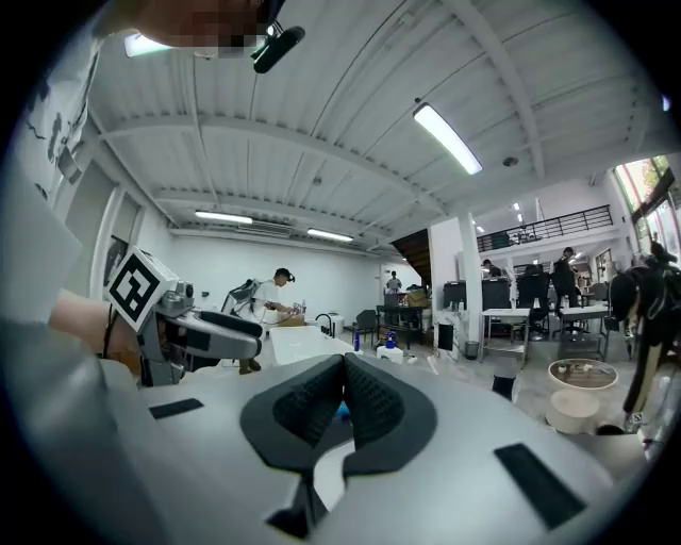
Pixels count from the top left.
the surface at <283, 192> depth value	2.82 m
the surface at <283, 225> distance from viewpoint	3.82 m
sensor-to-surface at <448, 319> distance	2.46 m
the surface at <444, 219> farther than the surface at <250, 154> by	1.38 m
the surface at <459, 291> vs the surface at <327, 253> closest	the surface at <459, 291>
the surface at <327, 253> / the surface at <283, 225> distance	1.87 m
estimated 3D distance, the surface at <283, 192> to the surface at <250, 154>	1.01 m
